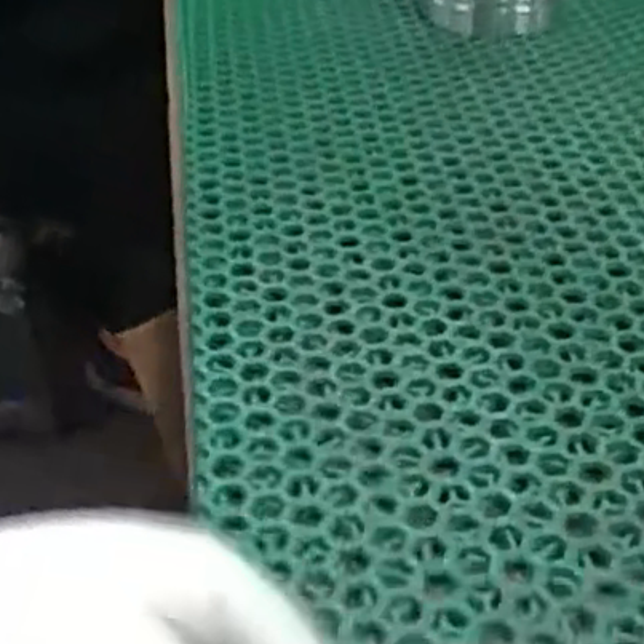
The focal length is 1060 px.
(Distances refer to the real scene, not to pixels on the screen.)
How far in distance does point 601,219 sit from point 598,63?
0.15m

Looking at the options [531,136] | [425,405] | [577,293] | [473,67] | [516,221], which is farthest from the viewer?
[473,67]

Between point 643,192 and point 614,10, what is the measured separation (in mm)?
200

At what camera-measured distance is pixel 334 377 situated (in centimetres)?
34.8

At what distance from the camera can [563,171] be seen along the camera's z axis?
0.44m

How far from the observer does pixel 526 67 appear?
524 millimetres

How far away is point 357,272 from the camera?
1.288 ft

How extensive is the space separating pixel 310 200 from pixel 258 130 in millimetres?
70

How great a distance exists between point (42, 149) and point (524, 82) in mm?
775

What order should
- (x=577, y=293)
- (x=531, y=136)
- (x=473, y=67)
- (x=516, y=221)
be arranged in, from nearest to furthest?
(x=577, y=293), (x=516, y=221), (x=531, y=136), (x=473, y=67)

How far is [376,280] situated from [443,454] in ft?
0.30

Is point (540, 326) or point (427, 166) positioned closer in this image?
point (540, 326)

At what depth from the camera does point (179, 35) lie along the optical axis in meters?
0.55

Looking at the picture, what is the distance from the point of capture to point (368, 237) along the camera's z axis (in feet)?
1.35

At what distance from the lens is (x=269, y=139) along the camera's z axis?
0.48 metres

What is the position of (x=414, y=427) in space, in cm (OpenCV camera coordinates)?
(2.9, 3.3, 32.7)

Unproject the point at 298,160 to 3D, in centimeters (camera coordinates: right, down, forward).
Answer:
(-1.0, -7.0, 45.6)

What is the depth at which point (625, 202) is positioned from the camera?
0.42m

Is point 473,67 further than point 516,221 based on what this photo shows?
Yes

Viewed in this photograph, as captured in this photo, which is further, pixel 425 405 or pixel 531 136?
pixel 531 136

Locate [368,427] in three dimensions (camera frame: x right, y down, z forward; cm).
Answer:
(1.4, 3.2, 32.7)

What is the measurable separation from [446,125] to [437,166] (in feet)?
0.14

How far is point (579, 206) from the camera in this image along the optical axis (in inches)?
16.45
